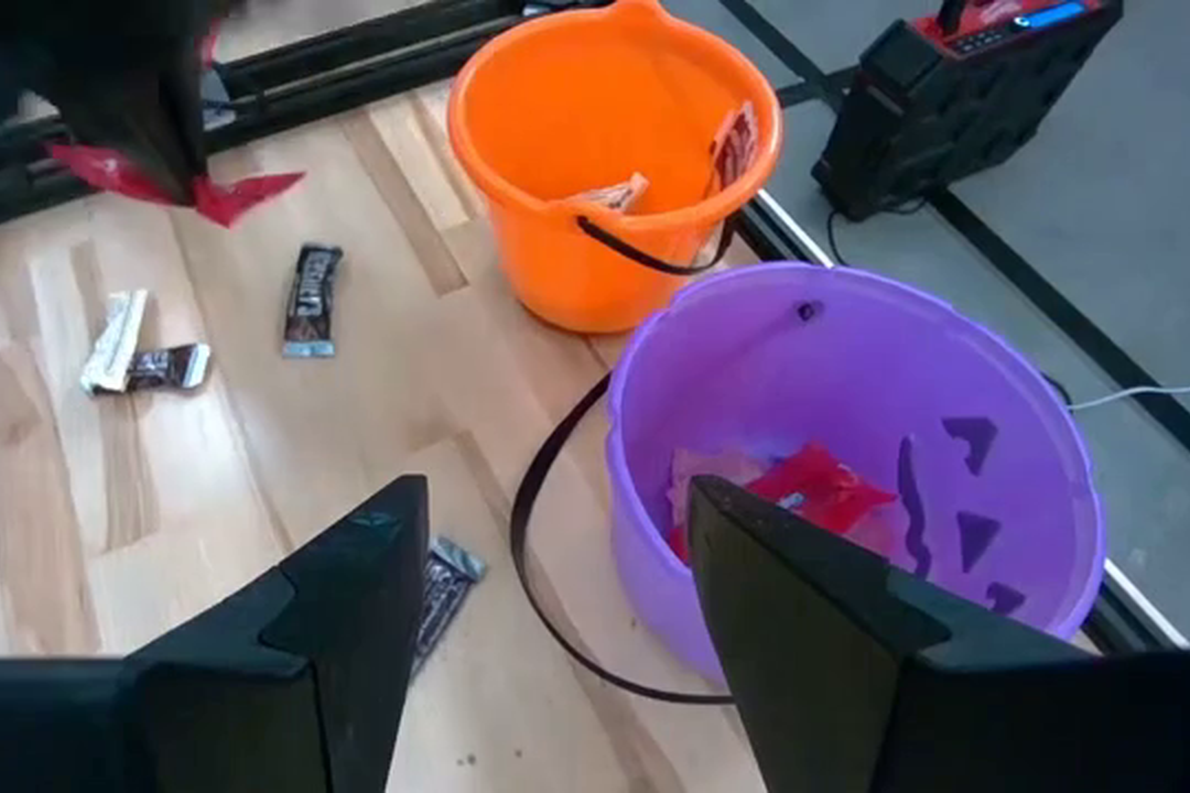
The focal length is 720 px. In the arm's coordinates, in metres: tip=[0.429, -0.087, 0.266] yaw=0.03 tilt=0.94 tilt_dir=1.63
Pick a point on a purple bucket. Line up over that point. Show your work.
Purple bucket: at (842, 485)
Spot straight below the gripper: (554, 749)
Offset right in the image: about 0.154 m
Offset up in the image: about 0.119 m
Image right, in the arm's axes = (cos(yaw), sin(yaw)) = (cos(0.03), sin(0.03)) = (1.000, 0.030)
Image up, in the arm's axes = (-sin(yaw), cos(yaw)) = (-0.030, 1.000)
Move = offset right * image right + offset up * image up = 0.154 * (1.000, 0.030) + 0.119 * (-0.030, 1.000) = (0.150, 0.124) m
Target = tip + move = (0.429, -0.087) + (0.150, 0.124) = (0.579, 0.037) m
Distance to move = sqrt(0.150^2 + 0.124^2) = 0.195 m
Lined up to begin with (within 0.02 m)? 0.195 >= 0.02, so no
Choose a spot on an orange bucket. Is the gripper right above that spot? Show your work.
Orange bucket: at (611, 155)
Spot straight below the gripper: (554, 749)
Offset right in the image: about 0.048 m
Offset up in the image: about 0.336 m
Image right, in the arm's axes = (cos(yaw), sin(yaw)) = (cos(0.03), sin(0.03)) = (1.000, 0.030)
Image up, in the arm's axes = (-sin(yaw), cos(yaw)) = (-0.030, 1.000)
Move = offset right * image right + offset up * image up = 0.048 * (1.000, 0.030) + 0.336 * (-0.030, 1.000) = (0.038, 0.337) m
Target = tip + move = (0.429, -0.087) + (0.038, 0.337) = (0.467, 0.250) m
Distance to move = sqrt(0.038^2 + 0.337^2) = 0.339 m
Lined up (within 0.02 m)? 0.339 >= 0.02, so no
